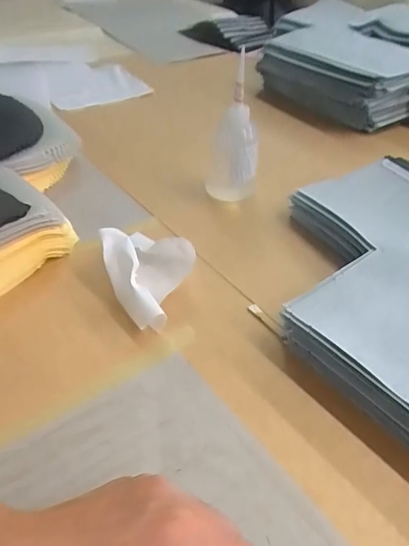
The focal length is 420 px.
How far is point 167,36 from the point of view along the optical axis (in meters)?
1.07

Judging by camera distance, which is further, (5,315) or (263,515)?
(5,315)

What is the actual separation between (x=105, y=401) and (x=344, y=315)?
0.21m

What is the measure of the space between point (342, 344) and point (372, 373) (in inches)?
1.24

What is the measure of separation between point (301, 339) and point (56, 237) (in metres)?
0.27

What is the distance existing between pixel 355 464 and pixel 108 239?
284 mm

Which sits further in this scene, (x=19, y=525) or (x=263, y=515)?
(x=263, y=515)

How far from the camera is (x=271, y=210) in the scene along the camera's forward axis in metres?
0.54

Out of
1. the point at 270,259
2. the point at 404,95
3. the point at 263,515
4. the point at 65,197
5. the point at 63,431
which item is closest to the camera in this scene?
the point at 263,515

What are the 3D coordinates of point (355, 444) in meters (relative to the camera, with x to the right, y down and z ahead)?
(0.115, 0.130, 0.322)

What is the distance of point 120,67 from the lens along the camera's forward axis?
942 mm

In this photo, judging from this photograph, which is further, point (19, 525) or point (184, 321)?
point (184, 321)

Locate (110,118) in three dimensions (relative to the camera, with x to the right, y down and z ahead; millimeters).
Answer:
(-184, -302, 829)

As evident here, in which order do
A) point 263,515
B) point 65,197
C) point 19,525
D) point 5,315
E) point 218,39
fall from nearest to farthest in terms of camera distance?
point 19,525 < point 263,515 < point 5,315 < point 65,197 < point 218,39

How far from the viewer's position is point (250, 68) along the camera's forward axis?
0.85 metres

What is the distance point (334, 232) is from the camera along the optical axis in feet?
1.59

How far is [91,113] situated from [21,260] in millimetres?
470

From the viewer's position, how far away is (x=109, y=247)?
409mm

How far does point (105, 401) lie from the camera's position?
0.33 metres

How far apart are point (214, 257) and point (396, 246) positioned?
218 millimetres

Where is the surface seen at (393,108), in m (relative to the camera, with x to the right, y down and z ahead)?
(0.317, -0.275, 0.709)

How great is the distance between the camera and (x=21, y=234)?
0.42m

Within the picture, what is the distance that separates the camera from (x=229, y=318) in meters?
0.41
